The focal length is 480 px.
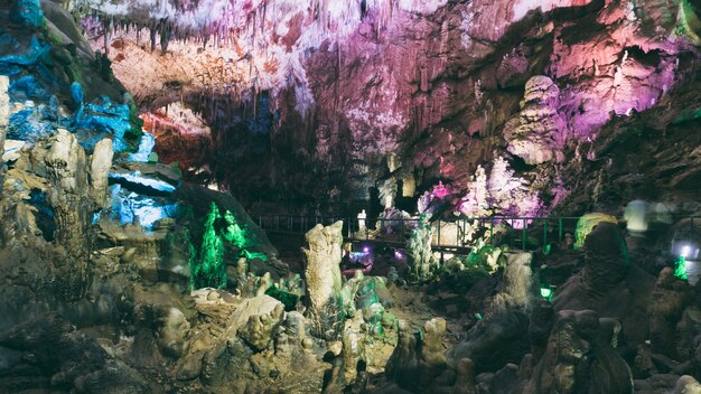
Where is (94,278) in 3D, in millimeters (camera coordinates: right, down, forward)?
(-4973, 1578, 9375)

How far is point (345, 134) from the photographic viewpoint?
24.8 m

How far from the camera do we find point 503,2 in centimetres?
2097

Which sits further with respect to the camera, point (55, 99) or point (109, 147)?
point (55, 99)

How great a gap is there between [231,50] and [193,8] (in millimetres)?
2848

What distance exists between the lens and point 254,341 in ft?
24.6

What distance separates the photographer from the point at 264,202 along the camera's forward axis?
94.0ft

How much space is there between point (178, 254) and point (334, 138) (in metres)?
14.4

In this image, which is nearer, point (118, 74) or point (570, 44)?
point (570, 44)

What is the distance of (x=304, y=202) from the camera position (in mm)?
26969

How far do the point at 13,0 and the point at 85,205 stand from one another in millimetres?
10669

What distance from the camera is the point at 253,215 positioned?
2764 centimetres

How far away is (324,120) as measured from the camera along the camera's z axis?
25.1m

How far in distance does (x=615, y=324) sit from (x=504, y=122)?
728 inches

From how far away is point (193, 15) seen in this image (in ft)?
68.9

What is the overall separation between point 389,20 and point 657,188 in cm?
1307

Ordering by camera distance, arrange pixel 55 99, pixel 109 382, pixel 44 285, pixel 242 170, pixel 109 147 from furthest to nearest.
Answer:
pixel 242 170 → pixel 55 99 → pixel 109 147 → pixel 44 285 → pixel 109 382

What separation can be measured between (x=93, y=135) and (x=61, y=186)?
6.37 meters

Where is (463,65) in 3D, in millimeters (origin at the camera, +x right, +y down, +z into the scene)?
(5341, -6244, 22891)

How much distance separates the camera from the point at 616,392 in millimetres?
3707

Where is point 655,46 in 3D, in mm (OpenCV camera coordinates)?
(11001, -5430, 17391)

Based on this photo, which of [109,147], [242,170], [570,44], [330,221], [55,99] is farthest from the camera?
[242,170]

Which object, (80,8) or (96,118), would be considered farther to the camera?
(80,8)
